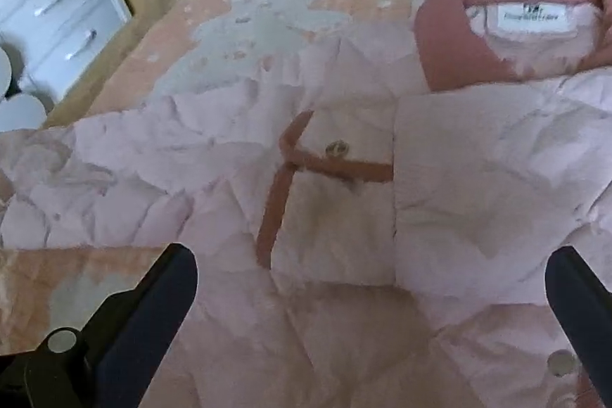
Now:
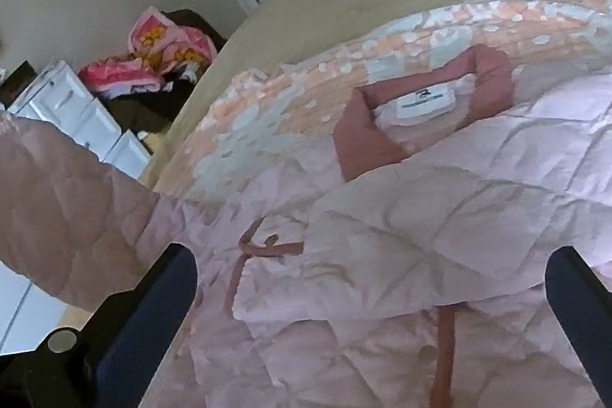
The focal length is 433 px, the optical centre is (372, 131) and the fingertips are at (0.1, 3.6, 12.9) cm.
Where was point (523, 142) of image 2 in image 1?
out of view
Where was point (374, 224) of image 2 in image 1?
[510, 164]
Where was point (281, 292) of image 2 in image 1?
[358, 239]
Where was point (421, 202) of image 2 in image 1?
[572, 150]
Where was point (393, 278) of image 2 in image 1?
[545, 250]
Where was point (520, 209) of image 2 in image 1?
out of view
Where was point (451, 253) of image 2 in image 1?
out of view
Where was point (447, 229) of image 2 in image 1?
[611, 195]
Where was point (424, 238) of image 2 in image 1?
[581, 200]
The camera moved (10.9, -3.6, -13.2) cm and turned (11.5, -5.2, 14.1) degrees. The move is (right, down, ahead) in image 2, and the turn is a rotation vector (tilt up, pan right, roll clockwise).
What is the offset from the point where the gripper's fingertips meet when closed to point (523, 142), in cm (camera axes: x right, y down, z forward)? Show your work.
Same point in image 1: out of view, so can't triangulate
Depth by eye ≈ 35.7 cm
Right of the camera ≈ 12.9 cm
Down from the camera ≈ 1.0 cm
From the fingertips = (right, down, depth) − fingertips = (12.9, 1.0, 35.7) − (0.1, 3.6, 12.9) = (12.8, -2.6, 22.8) cm
Between the fingers? no
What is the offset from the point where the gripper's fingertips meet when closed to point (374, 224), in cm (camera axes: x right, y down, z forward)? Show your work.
Same point in image 1: (510, 164)
Lens distortion: small
Corrected for the turn = (510, 164) rotated by (-11.5, 5.2, -14.1) degrees = (574, 213)
Parallax in x = 574 − 374 = 200 px
Pixels from centre = 574 − 372 = 202 px
Depth = (focal length × move right − pixels from centre × move ahead) ÷ parallax = (433 × 10.9 − 202 × (-13.2)) ÷ 200 = (4719.7 − (-2666.4)) ÷ 200 = 7386.1 ÷ 200 = 36.9 cm
Right of the camera ≈ 0.2 cm
Down from the camera ≈ 8.1 cm
From the fingertips = (right, down, depth) − fingertips = (0.2, 8.1, 36.9) − (0.1, 3.6, 12.9) = (0.1, 4.5, 24.0) cm
Between the fingers? no
